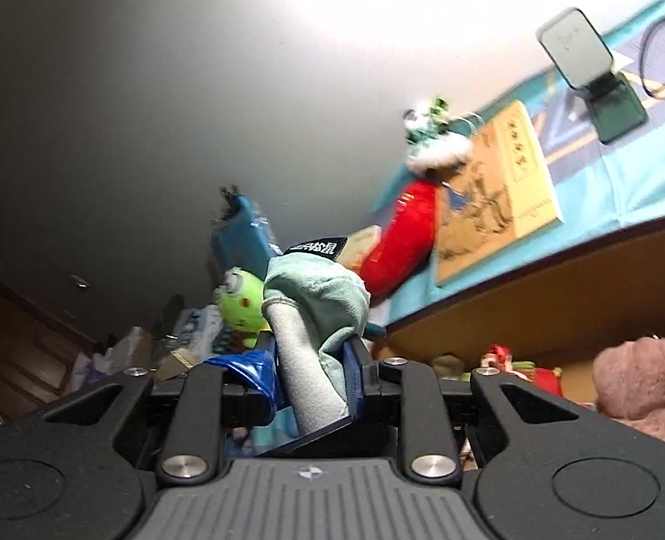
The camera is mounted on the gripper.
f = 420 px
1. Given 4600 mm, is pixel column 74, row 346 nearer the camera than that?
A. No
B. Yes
B
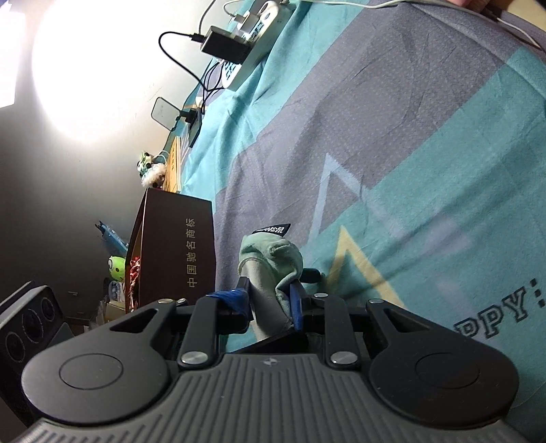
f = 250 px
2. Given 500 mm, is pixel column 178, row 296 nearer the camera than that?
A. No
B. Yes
B
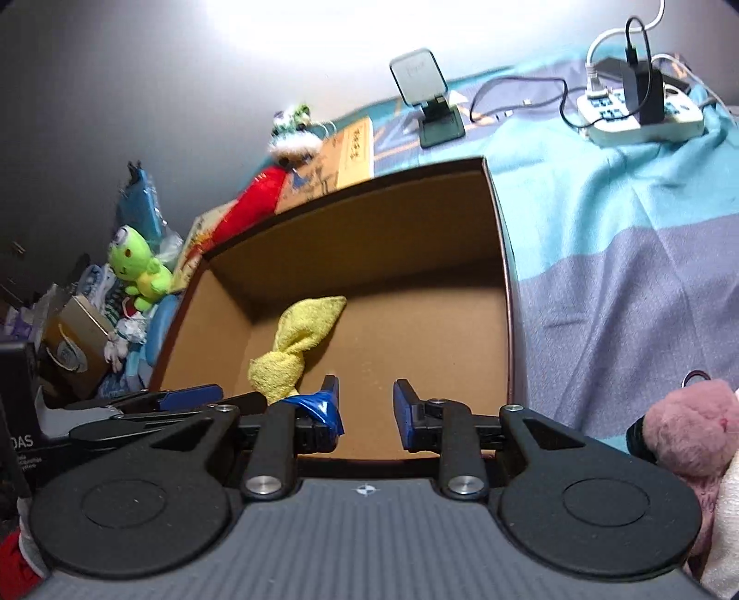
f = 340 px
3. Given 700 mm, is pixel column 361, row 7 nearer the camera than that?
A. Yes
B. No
A
